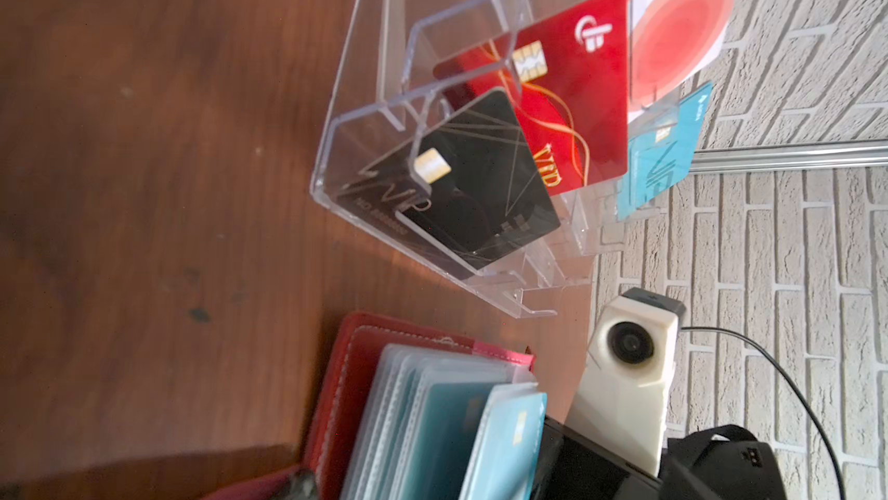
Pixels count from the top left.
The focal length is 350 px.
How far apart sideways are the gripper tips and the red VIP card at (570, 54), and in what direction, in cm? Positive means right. 2.5
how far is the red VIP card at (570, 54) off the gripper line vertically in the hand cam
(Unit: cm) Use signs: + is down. -9.8
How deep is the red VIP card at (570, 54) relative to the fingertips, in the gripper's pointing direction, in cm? 5.6
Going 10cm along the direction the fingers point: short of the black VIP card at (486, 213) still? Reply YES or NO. NO
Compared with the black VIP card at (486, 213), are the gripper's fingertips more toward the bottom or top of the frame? bottom
